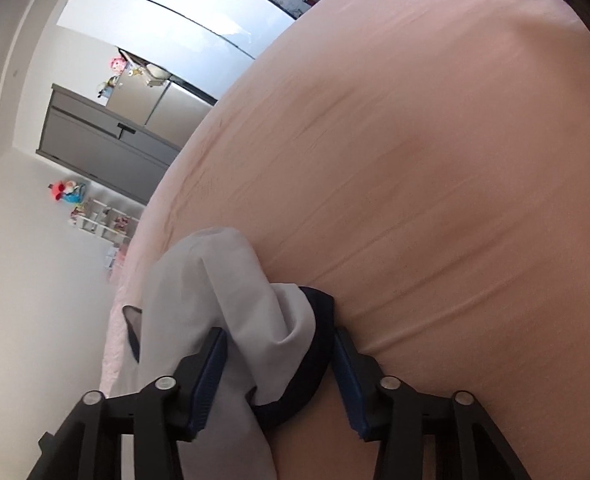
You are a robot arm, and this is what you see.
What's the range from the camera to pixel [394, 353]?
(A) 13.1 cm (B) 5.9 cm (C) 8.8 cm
C
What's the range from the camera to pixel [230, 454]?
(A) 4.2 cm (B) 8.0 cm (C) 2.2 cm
B
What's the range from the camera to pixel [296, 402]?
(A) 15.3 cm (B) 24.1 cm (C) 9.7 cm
C
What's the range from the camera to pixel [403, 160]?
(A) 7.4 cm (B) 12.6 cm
B
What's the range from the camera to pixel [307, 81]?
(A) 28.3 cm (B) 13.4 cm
A
